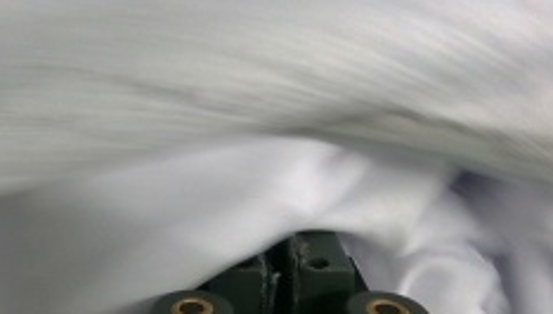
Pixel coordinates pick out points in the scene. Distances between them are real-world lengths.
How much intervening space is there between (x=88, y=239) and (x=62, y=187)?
0.036 feet

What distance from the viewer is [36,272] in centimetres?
8.9

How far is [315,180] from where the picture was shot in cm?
9.9

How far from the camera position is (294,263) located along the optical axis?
0.281ft

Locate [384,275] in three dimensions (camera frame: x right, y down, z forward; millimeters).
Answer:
(26, 29, 127)

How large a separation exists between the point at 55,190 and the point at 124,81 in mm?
24

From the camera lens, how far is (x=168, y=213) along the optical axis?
8.9 centimetres

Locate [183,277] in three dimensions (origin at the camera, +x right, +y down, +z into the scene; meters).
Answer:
(-0.016, 0.021, 0.086)

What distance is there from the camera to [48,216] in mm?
90

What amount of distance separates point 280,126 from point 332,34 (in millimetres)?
18

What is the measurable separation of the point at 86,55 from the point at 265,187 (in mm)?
40

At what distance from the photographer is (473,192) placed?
0.153 m

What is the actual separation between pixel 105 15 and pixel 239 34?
2.4 centimetres

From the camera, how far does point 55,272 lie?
0.290 ft

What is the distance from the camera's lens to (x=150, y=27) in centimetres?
8.9

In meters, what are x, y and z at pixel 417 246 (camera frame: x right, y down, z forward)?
(0.035, 0.023, 0.132)

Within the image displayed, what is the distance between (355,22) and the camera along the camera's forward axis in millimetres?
93

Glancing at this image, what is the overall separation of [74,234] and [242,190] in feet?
0.104
